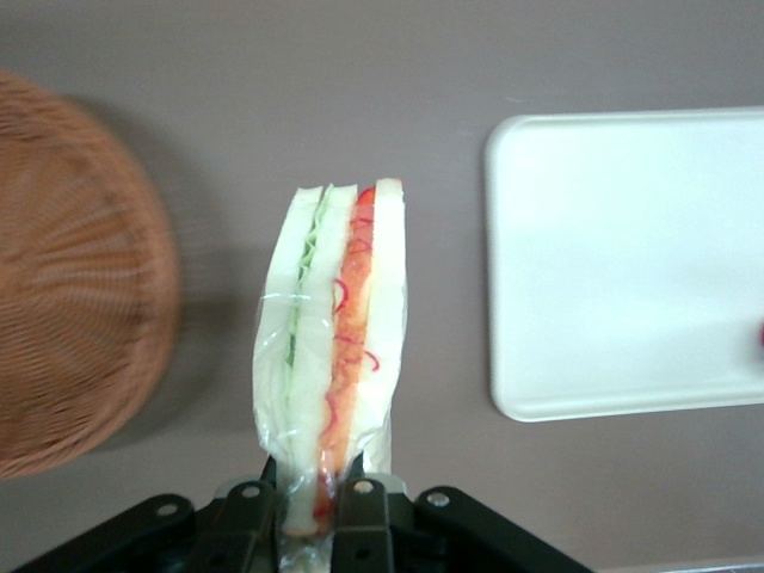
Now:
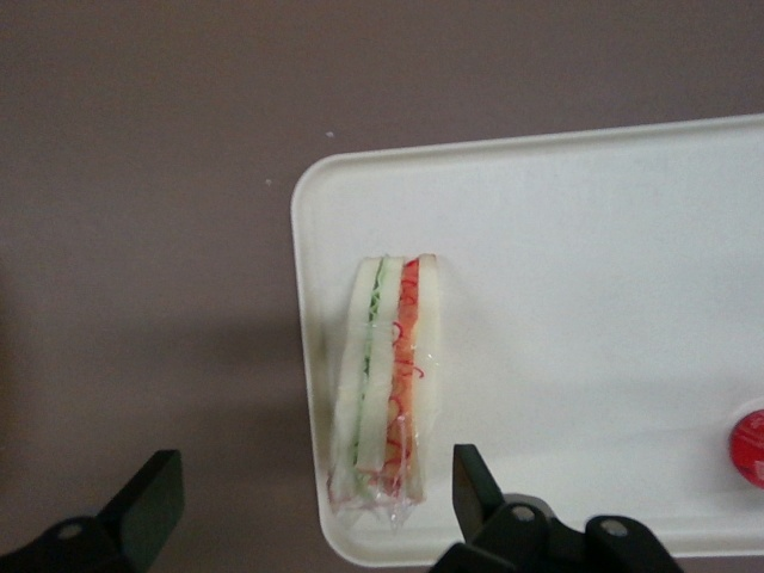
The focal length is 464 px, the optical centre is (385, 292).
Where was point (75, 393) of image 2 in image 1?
hidden
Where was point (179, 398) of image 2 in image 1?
hidden
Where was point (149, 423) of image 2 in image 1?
hidden
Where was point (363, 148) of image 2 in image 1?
[538, 111]
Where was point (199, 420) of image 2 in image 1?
hidden
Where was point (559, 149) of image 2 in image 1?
[674, 122]
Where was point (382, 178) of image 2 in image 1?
[552, 135]
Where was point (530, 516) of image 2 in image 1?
on the gripper
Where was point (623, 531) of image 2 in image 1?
on the gripper
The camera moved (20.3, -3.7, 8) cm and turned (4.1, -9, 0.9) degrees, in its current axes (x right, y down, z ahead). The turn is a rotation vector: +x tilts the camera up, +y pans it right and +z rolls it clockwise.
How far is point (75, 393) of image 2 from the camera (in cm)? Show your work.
In image 1: hidden, so can't triangulate
Depth by eye ~ 32.3 cm
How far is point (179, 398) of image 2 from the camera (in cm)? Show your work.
In image 1: hidden, so can't triangulate
Depth by eye ~ 31.8 cm
